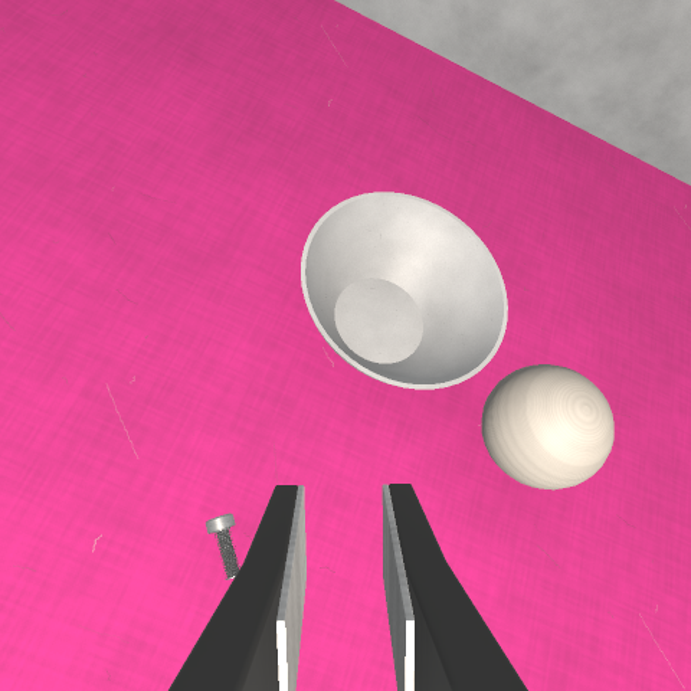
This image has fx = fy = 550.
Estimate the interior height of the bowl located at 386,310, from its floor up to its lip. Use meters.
0.042

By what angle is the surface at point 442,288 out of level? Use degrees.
56

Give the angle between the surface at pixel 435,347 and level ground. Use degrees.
55

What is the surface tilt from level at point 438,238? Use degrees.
61

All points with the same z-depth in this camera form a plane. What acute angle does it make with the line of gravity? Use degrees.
62

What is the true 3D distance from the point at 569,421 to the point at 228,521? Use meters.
0.158

